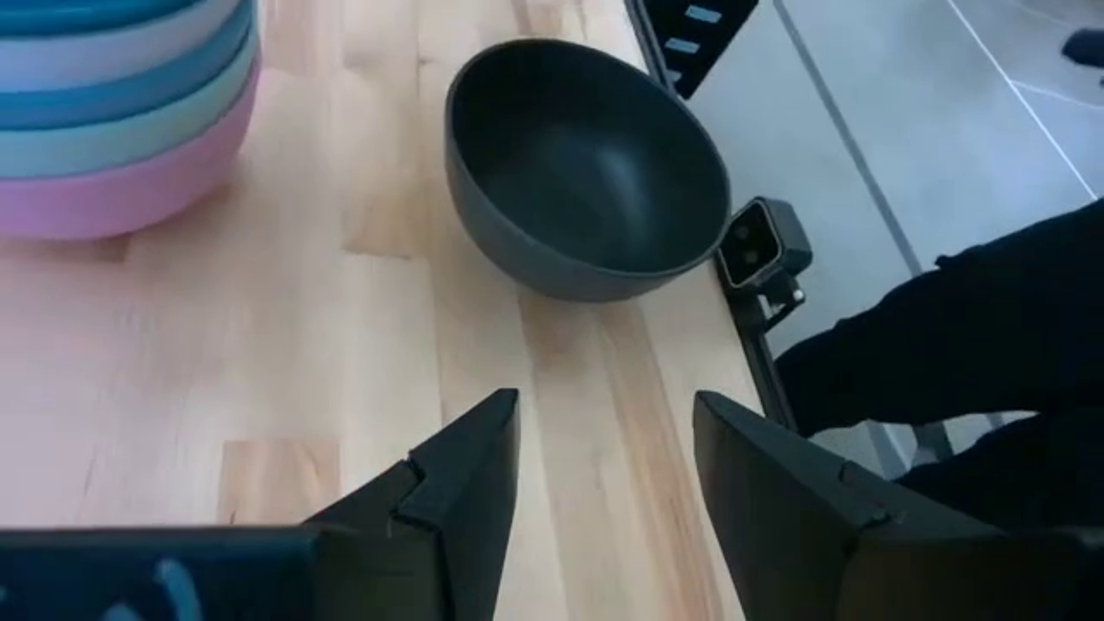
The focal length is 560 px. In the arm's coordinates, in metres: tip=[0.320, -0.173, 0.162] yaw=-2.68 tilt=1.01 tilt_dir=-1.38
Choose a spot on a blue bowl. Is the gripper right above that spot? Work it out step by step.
Blue bowl: at (106, 102)
Where the gripper would land: (438, 561)
Offset right in the image ≈ -0.133 m
Offset up in the image ≈ 0.095 m
Image right, in the arm's axes = (cos(yaw), sin(yaw)) = (cos(-2.68), sin(-2.68)) = (-0.895, -0.445)
Image up, in the arm's axes = (-sin(yaw), cos(yaw)) = (0.445, -0.895)
Move = offset right * image right + offset up * image up = -0.133 * (-0.895, -0.445) + 0.095 * (0.445, -0.895) = (0.161, -0.026) m
Goal = tip + move = (0.320, -0.173) + (0.161, -0.026) = (0.481, -0.199) m
Distance to move = sqrt(0.161^2 + (-0.026)^2) = 0.163 m
Lined up (within 0.02 m)? 0.163 >= 0.02, so no
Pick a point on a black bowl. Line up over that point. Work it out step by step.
Black bowl: at (589, 180)
Where the gripper would land: (438, 561)
Offset right in the image ≈ 0.054 m
Offset up in the image ≈ 0.205 m
Image right, in the arm's axes = (cos(yaw), sin(yaw)) = (cos(-2.68), sin(-2.68)) = (-0.895, -0.445)
Image up, in the arm's axes = (-sin(yaw), cos(yaw)) = (0.445, -0.895)
Move = offset right * image right + offset up * image up = 0.054 * (-0.895, -0.445) + 0.205 * (0.445, -0.895) = (0.043, -0.208) m
Goal = tip + move = (0.320, -0.173) + (0.043, -0.208) = (0.363, -0.381) m
Distance to move = sqrt(0.043^2 + (-0.208)^2) = 0.212 m
Lined up to begin with (within 0.02 m)? 0.212 >= 0.02, so no
